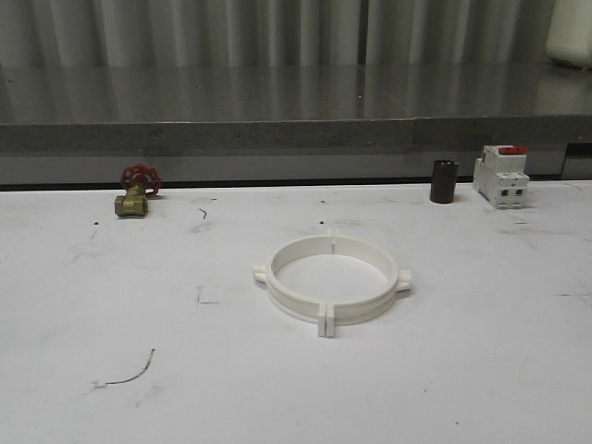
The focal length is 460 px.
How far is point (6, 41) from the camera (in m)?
1.197
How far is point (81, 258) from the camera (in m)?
0.479
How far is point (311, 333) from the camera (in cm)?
36.5
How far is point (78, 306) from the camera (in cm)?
40.1
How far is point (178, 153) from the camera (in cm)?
63.7
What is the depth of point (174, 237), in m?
0.521
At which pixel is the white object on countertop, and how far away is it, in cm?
(569, 41), 101.4 cm
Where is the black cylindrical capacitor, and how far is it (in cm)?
(444, 173), 57.4 cm
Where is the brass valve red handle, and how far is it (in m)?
(142, 180), 0.599 m
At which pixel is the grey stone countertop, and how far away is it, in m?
(351, 107), 1.251 m
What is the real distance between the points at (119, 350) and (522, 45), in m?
1.344
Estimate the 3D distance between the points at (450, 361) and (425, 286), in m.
0.100
